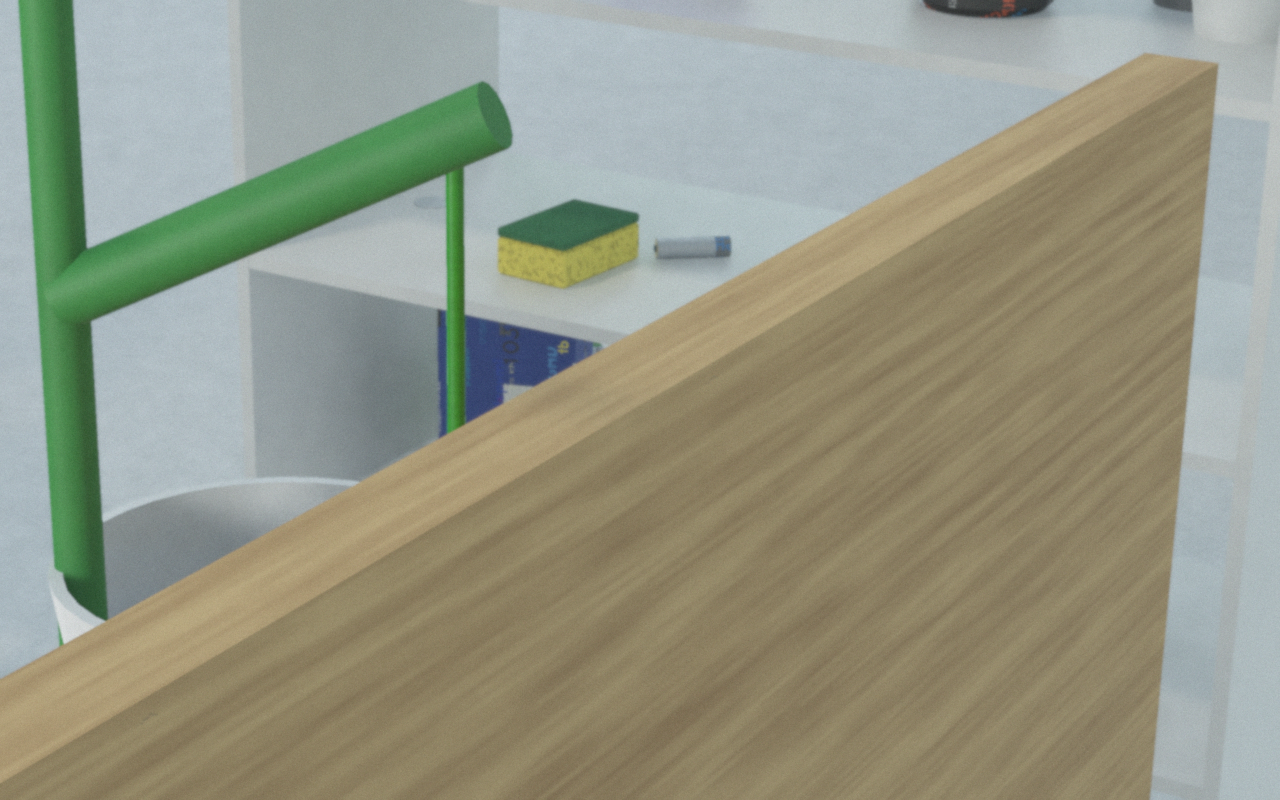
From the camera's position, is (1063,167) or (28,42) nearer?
(28,42)

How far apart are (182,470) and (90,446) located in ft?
8.418

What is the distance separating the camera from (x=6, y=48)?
4.933 meters

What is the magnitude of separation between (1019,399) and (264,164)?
1254 millimetres

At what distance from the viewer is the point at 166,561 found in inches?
24.20

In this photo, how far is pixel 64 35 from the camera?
0.535 m

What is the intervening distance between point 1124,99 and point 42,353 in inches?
10.78

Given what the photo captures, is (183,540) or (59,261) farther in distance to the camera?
(183,540)

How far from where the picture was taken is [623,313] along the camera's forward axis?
5.693ft

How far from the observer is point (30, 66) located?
0.536 metres

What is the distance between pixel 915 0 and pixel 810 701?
45.29 inches

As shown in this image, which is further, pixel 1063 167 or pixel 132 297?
pixel 1063 167

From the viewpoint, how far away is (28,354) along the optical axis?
344.5cm

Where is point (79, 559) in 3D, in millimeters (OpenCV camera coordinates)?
(-116, 33, 572)

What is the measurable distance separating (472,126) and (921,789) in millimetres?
201

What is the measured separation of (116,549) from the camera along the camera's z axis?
1.979 feet

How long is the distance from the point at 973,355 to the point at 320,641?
0.781 ft

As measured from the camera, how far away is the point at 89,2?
5.288 metres

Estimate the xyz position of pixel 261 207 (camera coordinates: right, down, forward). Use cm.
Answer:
(-7.3, -3.7, 53.4)

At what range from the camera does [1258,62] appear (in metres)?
1.531

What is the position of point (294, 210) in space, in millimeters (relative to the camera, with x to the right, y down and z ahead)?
(-67, -37, 533)
